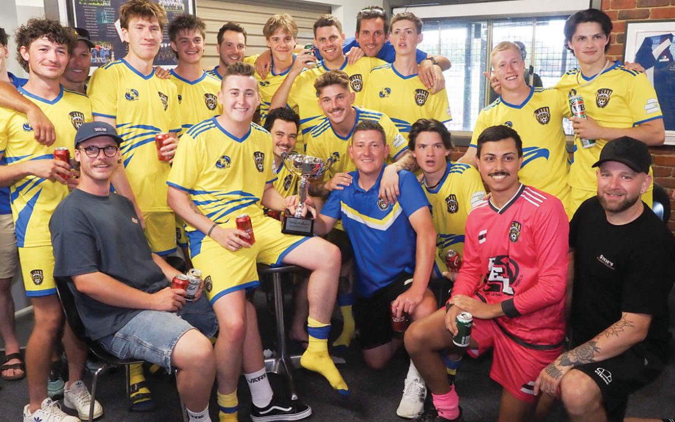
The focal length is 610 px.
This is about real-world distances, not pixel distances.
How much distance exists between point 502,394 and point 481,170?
1.09 meters

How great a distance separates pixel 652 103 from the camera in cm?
352

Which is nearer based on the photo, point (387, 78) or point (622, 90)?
point (622, 90)

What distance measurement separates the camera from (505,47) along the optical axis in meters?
3.67

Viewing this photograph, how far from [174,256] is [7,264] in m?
0.95

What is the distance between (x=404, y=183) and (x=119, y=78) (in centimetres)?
169

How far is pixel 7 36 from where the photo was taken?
140 inches

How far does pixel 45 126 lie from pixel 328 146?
1.63 metres

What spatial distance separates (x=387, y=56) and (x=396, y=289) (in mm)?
1895

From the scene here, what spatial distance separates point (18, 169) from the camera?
9.47 feet

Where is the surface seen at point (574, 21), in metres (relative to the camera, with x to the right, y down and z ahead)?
(1.42, -1.14, 3.68)

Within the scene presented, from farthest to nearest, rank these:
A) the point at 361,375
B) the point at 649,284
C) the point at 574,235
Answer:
1. the point at 361,375
2. the point at 574,235
3. the point at 649,284

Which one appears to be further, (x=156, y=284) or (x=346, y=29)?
(x=346, y=29)

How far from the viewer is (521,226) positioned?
9.08 feet

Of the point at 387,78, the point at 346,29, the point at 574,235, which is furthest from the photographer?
the point at 346,29

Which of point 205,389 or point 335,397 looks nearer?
point 205,389

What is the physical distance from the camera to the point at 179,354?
8.11 ft

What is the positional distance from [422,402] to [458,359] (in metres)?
0.28

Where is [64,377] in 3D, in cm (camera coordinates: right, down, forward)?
(-158, 96, 348)

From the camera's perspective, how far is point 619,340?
96.8 inches

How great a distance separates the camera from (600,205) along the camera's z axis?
275 centimetres

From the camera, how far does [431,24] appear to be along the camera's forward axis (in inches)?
270

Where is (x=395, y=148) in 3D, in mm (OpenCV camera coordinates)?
(356, -382, 3745)
